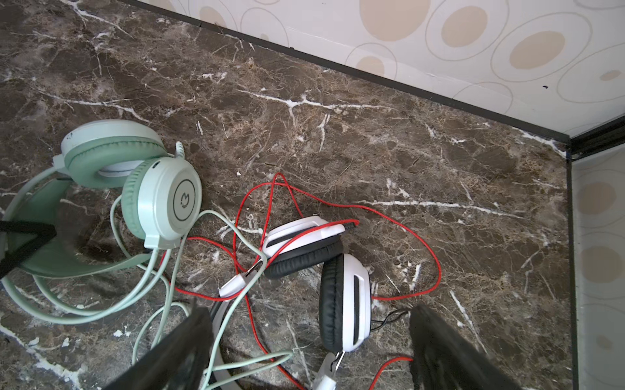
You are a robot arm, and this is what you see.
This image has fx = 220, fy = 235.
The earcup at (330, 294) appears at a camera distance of 222 mm.
